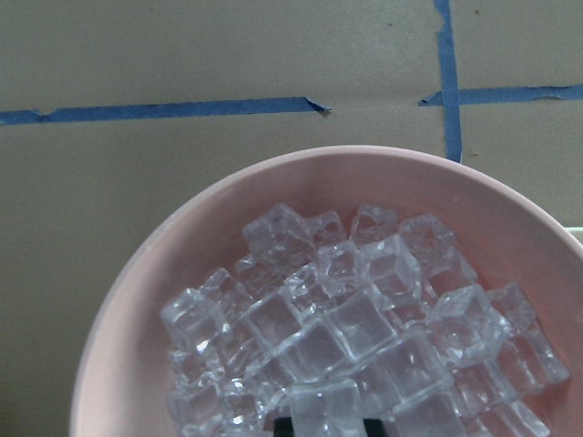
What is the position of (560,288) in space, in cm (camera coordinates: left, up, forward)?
(-10.1, -2.7, 15.8)

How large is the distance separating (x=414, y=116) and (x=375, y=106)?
0.081 feet

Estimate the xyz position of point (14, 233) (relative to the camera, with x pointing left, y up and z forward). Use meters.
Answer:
(0.182, -0.011, 0.275)

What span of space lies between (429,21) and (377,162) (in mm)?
167

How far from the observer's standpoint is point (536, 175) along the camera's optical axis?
0.25 meters

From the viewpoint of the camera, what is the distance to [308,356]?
0.595 ft

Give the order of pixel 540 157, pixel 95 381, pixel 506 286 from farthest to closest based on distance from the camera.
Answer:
pixel 540 157, pixel 506 286, pixel 95 381

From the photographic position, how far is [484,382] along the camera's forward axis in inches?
6.80

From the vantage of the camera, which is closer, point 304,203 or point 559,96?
point 304,203

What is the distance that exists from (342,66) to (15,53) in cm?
23.0

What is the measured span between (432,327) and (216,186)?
10.6cm

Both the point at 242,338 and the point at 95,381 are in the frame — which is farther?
the point at 242,338

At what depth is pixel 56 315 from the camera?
0.26 meters

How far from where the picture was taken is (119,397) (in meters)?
0.17

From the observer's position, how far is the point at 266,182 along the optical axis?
0.552 feet

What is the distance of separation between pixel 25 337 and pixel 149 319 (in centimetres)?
13.6

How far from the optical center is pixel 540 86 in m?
0.26

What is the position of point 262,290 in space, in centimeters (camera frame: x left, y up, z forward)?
(1.5, -3.6, 20.5)

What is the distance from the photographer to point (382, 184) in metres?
0.18

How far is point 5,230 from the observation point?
0.28 m

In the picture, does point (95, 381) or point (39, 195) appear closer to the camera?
point (95, 381)

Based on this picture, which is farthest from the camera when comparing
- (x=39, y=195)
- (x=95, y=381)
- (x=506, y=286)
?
(x=39, y=195)

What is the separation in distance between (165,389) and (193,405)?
0.052ft
